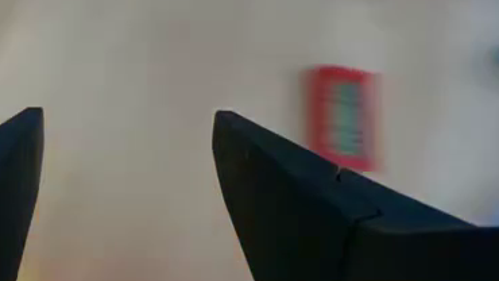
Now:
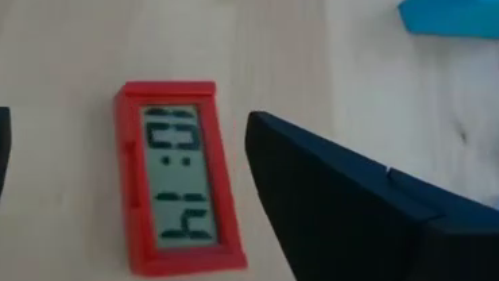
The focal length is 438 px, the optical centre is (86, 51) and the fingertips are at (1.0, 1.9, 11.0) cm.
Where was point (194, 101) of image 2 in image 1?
[355, 81]
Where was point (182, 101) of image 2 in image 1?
[348, 81]
